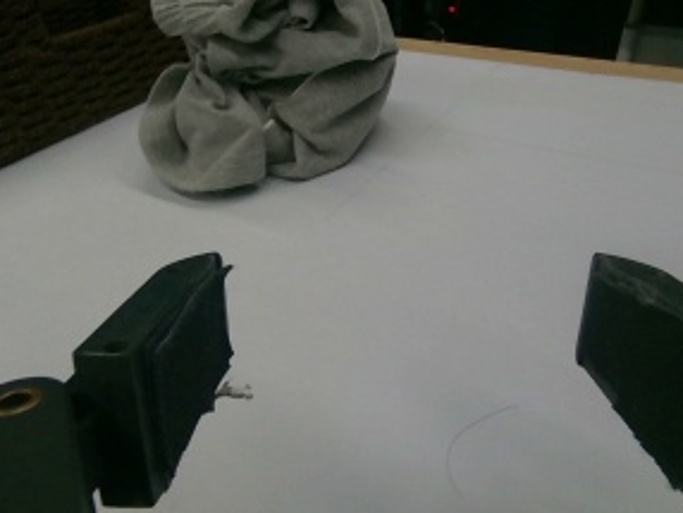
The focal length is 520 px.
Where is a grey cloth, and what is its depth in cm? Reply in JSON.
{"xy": [266, 108], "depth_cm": 31.9}
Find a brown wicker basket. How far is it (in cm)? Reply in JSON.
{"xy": [3, 63], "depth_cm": 35.4}
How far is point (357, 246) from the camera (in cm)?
27.3
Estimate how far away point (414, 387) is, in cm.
20.1
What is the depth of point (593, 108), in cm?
37.9
